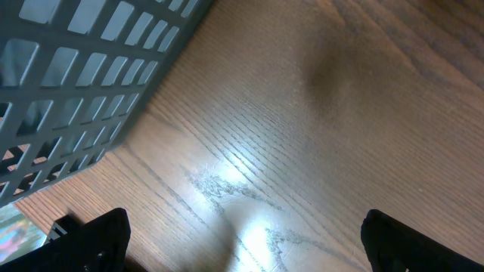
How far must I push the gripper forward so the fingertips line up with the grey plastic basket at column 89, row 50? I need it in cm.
8.1 centimetres
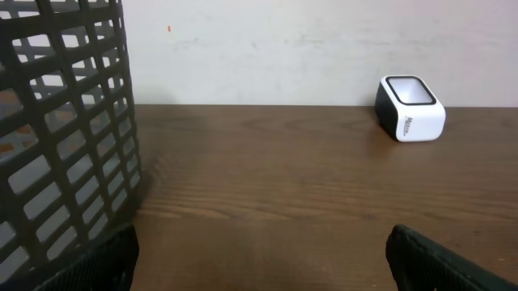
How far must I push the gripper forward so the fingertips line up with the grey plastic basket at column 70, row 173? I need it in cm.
10.1 centimetres
